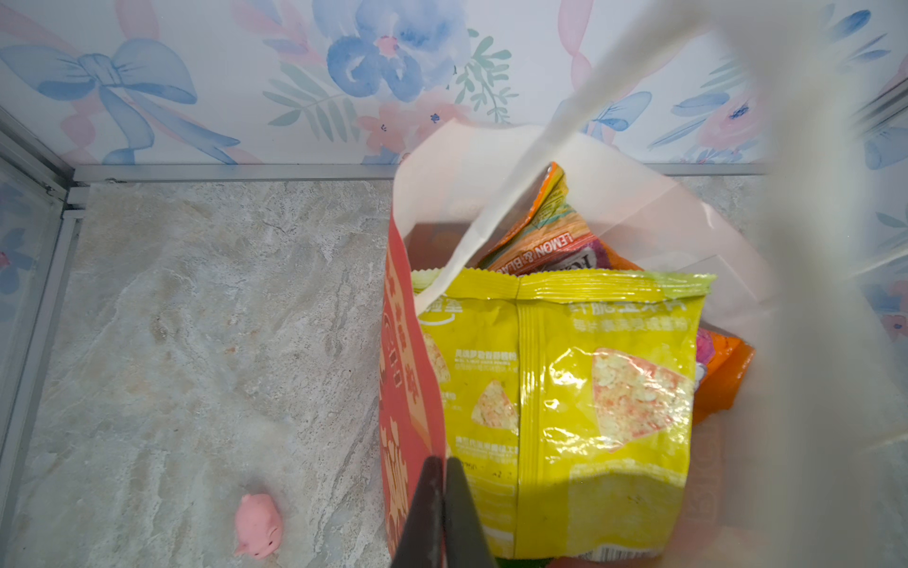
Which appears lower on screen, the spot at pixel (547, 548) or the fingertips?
The spot at pixel (547, 548)

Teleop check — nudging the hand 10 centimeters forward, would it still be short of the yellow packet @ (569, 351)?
No

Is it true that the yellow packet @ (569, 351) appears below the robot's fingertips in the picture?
No

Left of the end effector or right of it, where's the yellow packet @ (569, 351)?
Right

